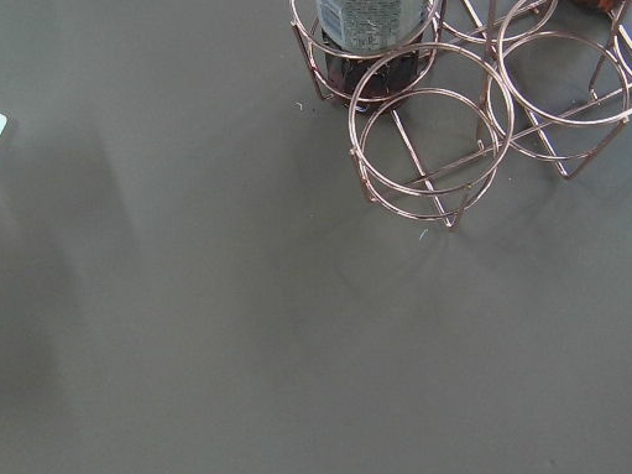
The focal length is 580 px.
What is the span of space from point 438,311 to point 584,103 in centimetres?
19.0

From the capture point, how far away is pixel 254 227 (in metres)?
0.428

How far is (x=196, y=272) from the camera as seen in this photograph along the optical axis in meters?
0.429

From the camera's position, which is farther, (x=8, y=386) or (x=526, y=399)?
(x=8, y=386)

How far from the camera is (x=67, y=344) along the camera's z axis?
0.434 metres

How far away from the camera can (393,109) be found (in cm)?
43.5

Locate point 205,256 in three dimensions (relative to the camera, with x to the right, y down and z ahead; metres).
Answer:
(-0.081, 0.015, 0.430)

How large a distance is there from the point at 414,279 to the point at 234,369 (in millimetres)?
142

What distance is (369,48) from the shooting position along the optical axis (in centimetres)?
33.6

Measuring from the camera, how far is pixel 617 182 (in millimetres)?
392

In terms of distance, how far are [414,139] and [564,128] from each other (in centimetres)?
11.0

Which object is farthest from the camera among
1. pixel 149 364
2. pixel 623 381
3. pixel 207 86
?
pixel 207 86

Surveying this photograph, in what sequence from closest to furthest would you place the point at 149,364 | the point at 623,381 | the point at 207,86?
the point at 623,381
the point at 149,364
the point at 207,86

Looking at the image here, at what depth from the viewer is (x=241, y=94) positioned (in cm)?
45.1

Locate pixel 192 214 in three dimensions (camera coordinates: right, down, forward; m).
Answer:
(-0.093, -0.017, 0.438)

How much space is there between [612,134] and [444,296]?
149 mm

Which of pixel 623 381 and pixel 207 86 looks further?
pixel 207 86

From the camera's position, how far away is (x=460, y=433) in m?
0.378

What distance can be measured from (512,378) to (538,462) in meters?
0.054

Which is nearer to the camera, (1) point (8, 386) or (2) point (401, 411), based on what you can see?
(2) point (401, 411)

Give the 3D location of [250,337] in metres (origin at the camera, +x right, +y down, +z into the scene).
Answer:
(-0.046, 0.071, 0.413)

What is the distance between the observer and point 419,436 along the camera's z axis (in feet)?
1.251

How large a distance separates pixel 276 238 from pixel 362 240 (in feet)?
0.209
